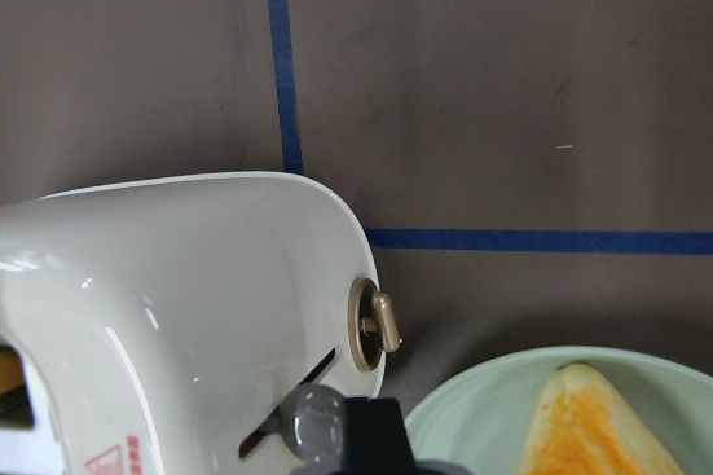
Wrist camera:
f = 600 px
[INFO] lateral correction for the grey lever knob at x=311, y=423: left
